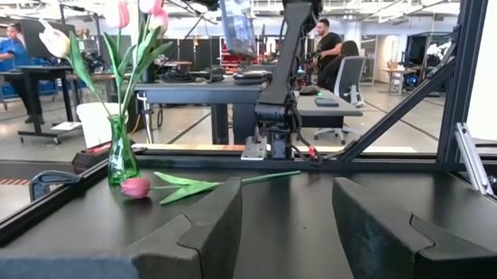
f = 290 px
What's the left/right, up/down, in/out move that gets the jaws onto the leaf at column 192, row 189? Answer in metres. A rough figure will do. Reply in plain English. Travel 0.13 meters to the left, 0.20 meters down and 0.35 meters forward.
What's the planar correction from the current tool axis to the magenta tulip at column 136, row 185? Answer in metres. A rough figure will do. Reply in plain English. Aligning the claw with the magenta tulip at column 136, row 185 in the gripper's frame takes 0.22 meters to the left and 0.18 meters down.
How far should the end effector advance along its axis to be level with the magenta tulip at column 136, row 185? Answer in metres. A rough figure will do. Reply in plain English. 0.33 meters more.
